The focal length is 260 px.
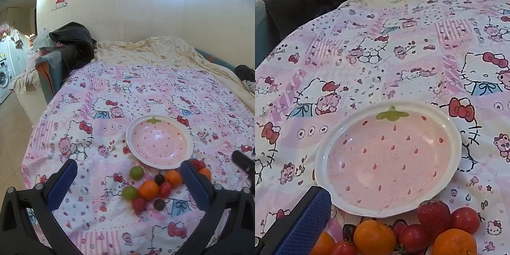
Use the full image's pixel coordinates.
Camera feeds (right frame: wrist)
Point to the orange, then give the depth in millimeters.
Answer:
(455,250), 199 millimeters

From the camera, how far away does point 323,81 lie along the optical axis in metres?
0.523

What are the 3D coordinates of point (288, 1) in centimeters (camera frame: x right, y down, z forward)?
(-35.0, -42.7, 78.0)

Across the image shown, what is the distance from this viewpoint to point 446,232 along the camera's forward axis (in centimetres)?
21.8

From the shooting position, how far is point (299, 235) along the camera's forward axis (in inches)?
3.47

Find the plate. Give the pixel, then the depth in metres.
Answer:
[454, 148], 0.311 metres

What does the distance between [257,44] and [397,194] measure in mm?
557

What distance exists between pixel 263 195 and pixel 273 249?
29.5cm

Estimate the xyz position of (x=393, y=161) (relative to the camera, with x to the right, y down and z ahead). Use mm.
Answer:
(14, 46, 348)

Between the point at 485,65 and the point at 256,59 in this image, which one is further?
the point at 256,59

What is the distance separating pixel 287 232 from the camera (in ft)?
0.273

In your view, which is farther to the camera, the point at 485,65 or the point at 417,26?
the point at 417,26

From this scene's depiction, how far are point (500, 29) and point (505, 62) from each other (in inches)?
6.10

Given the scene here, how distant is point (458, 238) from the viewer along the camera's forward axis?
8.13 inches

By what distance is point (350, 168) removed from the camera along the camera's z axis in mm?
358

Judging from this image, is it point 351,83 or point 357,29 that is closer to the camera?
point 351,83

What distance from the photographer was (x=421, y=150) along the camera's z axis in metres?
0.350

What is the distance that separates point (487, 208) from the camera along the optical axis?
247 millimetres

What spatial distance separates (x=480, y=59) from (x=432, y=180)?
26.8cm
